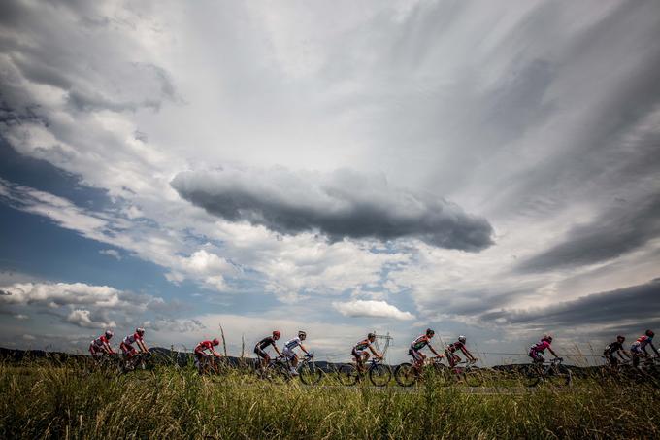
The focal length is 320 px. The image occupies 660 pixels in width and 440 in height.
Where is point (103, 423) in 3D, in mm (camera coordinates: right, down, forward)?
(-2769, 2490, 3938)

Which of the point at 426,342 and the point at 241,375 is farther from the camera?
the point at 426,342

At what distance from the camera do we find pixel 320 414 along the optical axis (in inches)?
217

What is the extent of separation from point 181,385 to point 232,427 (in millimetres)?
1435

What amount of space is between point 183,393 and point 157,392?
559mm

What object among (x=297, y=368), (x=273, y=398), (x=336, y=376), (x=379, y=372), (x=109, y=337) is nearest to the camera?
(x=273, y=398)

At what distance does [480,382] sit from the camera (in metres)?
8.29

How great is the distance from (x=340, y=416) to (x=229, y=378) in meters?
2.54

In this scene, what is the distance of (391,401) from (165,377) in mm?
4135

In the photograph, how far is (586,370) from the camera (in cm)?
834

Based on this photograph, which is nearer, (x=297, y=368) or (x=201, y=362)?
(x=201, y=362)

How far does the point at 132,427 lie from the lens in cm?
440

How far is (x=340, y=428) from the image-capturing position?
5086 mm

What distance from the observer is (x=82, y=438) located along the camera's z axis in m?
3.96

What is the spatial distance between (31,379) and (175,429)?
4118 millimetres

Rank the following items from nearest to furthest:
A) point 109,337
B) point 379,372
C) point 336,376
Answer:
point 336,376 → point 379,372 → point 109,337

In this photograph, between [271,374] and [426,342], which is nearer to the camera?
[271,374]

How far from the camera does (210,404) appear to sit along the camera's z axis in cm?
507

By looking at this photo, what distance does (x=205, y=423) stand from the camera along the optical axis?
4.76 metres

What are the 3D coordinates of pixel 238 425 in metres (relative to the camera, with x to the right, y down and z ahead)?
(-1.36, 3.06, 4.79)

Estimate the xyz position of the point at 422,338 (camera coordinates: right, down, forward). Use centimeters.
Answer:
(420, 537, 1461)

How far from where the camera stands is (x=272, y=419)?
5.14 meters

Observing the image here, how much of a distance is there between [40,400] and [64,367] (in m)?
1.37
